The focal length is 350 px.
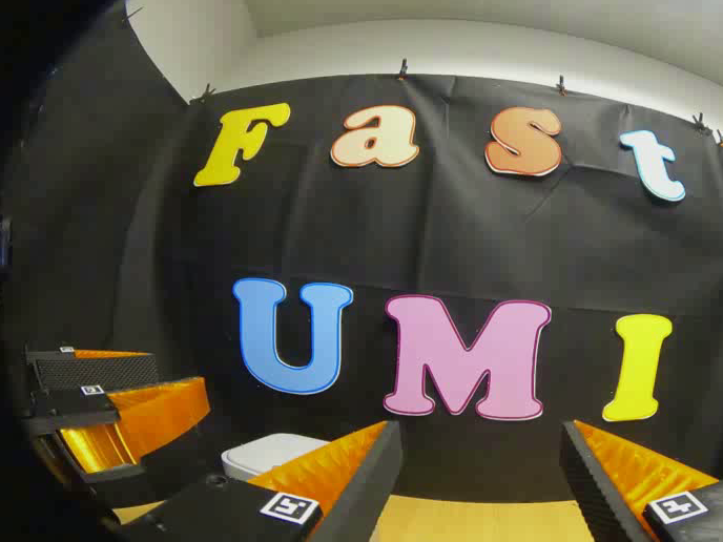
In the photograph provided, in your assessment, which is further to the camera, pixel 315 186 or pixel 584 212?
pixel 315 186

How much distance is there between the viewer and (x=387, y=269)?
804 mm

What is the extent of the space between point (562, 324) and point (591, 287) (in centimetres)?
13.2

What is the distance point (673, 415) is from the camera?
0.529 meters

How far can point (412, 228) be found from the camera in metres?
0.817

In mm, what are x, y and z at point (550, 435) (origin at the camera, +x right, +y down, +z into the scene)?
(428, 467, 629)

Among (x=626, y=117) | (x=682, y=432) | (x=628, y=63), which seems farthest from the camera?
(x=628, y=63)

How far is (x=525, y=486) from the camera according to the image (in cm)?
62.0

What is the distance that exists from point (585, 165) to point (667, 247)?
371 mm

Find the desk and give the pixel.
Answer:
(488, 536)

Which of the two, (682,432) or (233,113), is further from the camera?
(233,113)

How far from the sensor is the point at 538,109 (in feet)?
2.822

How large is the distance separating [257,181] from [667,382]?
1326mm

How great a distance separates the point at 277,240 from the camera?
2.908 feet

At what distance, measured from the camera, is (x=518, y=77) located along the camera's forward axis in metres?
1.130

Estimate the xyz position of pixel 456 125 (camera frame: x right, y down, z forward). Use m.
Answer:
(0.254, -0.503, 0.896)

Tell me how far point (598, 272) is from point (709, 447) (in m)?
0.810

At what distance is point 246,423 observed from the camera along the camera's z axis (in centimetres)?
81.5
